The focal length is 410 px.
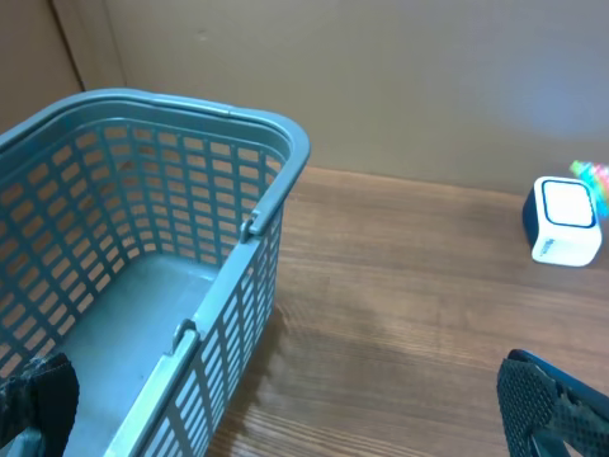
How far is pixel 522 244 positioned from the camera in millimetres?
694

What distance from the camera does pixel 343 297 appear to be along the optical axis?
2.010ft

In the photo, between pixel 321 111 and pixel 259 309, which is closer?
pixel 259 309

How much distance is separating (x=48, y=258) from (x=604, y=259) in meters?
0.813

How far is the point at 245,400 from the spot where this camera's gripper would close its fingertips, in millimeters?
444

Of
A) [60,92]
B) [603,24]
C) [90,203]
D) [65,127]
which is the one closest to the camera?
[65,127]

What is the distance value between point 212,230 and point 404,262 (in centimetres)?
30.8

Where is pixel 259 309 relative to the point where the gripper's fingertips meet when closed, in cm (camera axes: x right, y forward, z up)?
(-4.6, 36.5, -5.6)

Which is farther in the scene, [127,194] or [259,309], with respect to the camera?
[127,194]

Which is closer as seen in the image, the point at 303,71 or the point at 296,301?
the point at 296,301

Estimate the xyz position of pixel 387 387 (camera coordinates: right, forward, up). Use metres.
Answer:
(0.103, 0.512, -0.197)

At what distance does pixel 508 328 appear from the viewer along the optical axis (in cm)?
57.7

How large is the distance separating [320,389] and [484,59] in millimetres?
546

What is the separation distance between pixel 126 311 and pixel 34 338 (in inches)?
4.34

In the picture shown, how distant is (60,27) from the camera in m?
0.649

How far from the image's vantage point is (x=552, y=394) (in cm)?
7.8

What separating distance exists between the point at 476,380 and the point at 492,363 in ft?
0.117

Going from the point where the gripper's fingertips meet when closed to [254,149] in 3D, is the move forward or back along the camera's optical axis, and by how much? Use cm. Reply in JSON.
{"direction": "forward", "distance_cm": 35.5}

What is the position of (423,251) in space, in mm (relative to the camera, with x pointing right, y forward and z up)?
(194, 681, -38)

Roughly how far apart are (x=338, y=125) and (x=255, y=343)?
0.451 meters

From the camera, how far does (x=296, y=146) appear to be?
39.0 centimetres

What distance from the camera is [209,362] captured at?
1.042 feet

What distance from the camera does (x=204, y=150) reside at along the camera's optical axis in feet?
1.570

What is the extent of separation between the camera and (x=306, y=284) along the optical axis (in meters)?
0.628

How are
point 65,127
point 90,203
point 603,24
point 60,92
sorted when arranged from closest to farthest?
point 65,127
point 90,203
point 603,24
point 60,92

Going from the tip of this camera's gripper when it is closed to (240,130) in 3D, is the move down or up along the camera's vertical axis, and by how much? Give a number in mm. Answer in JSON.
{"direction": "up", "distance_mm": 141}

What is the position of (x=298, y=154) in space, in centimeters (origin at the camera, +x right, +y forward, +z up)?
(-0.6, 38.0, 6.8)
